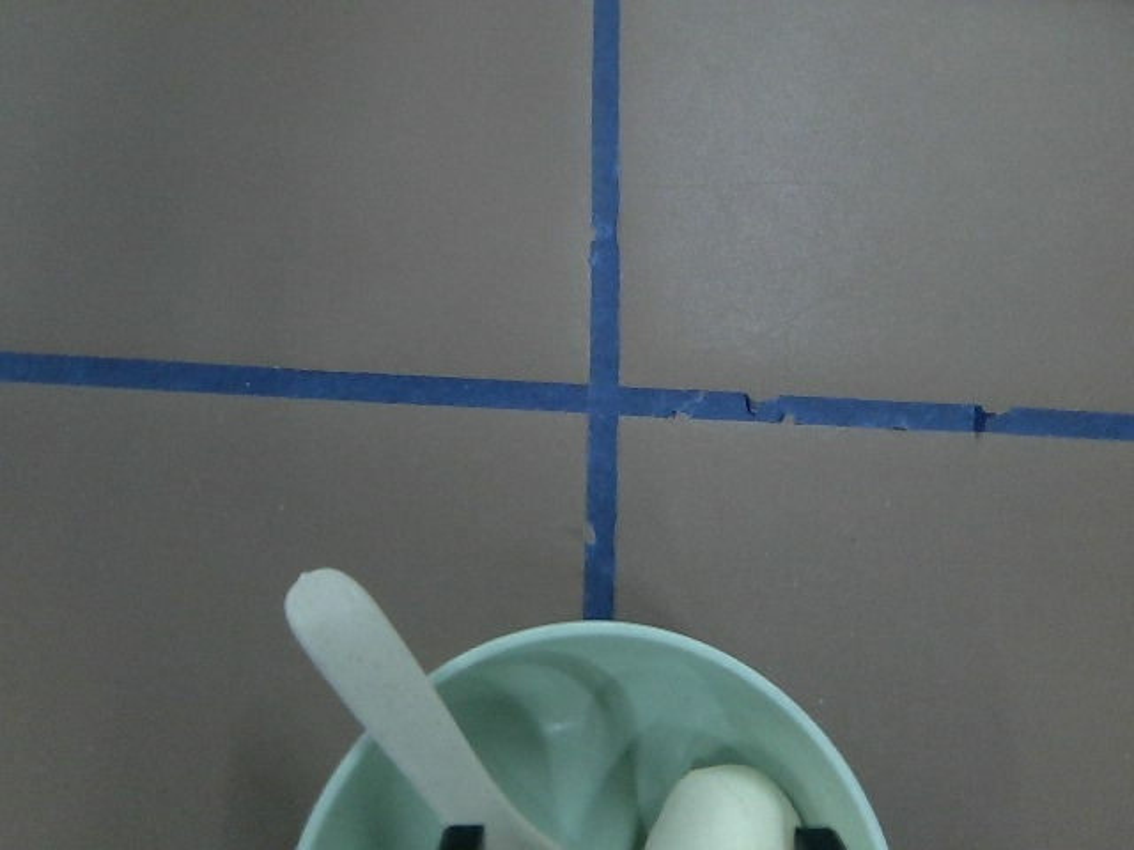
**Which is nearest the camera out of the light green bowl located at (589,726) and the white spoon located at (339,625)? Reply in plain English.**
The nearer one is the white spoon.

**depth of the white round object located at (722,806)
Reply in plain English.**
Roughly 20.2 centimetres.

